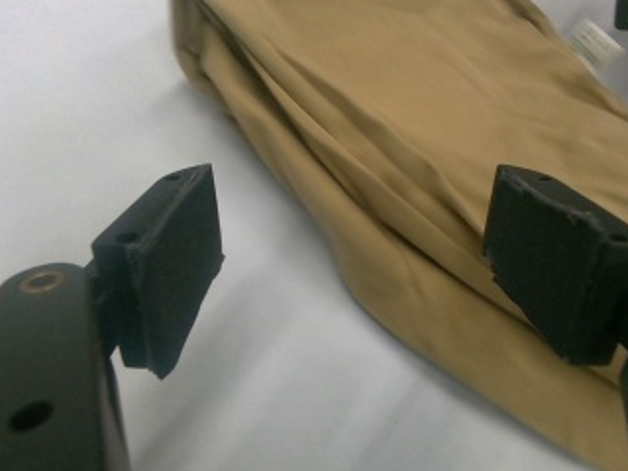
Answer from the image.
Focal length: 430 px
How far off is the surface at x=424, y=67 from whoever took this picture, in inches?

8.0 inches.

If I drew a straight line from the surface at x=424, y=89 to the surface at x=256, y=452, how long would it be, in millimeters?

165 millimeters.

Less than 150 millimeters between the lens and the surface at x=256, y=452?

Yes.

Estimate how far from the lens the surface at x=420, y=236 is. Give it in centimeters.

15.2 centimeters.

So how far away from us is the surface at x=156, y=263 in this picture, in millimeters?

78 millimeters.

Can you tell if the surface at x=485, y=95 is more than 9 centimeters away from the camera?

Yes.

